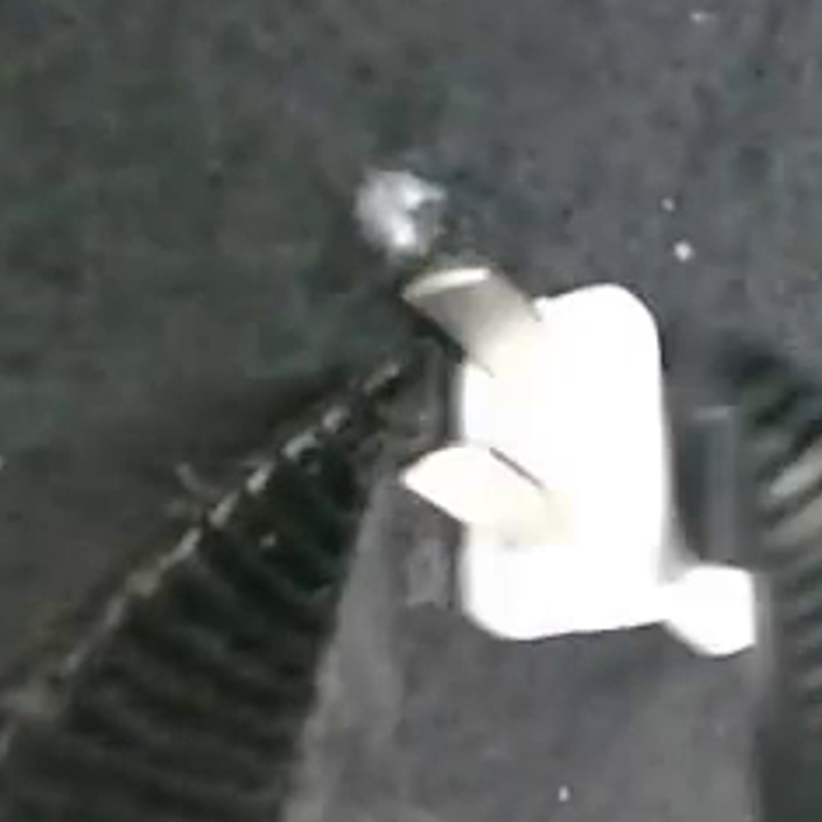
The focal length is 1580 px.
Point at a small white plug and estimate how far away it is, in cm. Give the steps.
Position in the image: (564, 491)
Edge pixels: (577, 632), (583, 293)
Size in the image = √((583 - 577)² + (632 - 293)²) = 339 px
True size ≈ 2.5 cm
Depth = focal length × true size / size in the image = 1580 × 2.5 / 339 = 11.7 cm
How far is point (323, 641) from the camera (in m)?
0.098
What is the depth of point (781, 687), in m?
0.094
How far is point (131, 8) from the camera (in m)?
0.095
